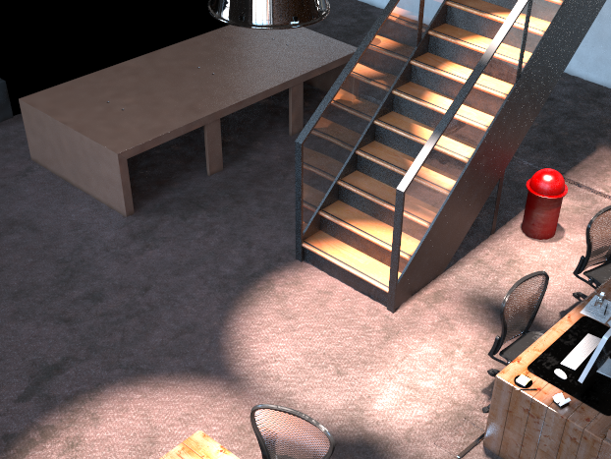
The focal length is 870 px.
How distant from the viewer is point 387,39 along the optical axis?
807 centimetres

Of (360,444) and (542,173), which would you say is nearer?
(360,444)

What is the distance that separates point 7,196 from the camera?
931cm

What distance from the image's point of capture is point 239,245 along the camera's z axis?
8622 mm

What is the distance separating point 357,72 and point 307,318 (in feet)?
7.42

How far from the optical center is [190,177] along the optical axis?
9.65 metres

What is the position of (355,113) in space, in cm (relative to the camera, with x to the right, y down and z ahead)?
(46, -107, 815)

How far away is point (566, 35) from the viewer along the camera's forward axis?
8.20 meters

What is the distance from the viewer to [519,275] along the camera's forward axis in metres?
8.22

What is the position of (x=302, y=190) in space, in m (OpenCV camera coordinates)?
(-0.03, -0.35, 7.95)

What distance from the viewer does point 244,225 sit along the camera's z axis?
8893 mm

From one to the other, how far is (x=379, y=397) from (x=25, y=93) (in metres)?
6.72

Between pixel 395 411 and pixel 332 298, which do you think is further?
pixel 332 298

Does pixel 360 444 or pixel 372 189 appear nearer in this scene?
pixel 360 444

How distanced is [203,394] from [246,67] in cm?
461

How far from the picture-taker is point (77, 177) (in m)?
9.36

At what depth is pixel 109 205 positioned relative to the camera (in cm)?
914

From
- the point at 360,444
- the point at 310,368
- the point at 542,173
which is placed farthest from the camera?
the point at 542,173

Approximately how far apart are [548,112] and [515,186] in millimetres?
1970

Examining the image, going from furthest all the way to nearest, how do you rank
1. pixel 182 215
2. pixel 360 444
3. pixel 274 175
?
pixel 274 175 > pixel 182 215 > pixel 360 444

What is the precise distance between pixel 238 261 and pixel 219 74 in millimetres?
2707

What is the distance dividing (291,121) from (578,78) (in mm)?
4334

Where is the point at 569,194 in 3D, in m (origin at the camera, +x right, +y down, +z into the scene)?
(2.91, -0.39, 9.45)
